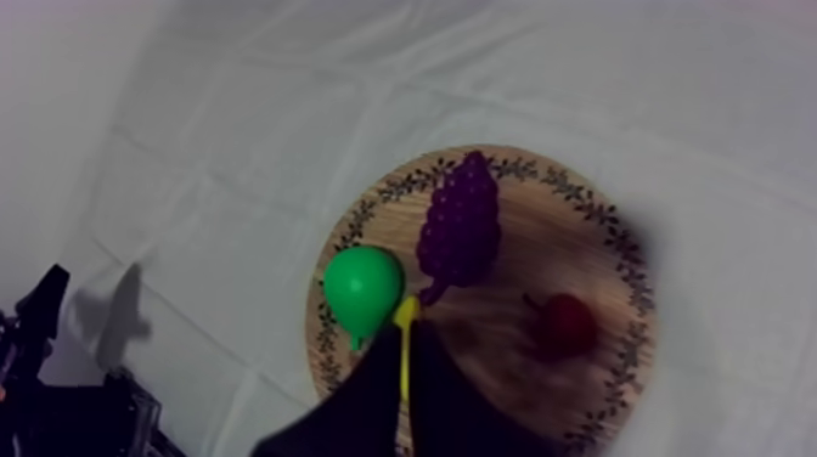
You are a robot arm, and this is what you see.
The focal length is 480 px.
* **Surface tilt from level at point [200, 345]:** 0°
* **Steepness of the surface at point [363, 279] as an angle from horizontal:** 27°
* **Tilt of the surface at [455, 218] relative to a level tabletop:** 8°
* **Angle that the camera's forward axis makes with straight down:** 24°
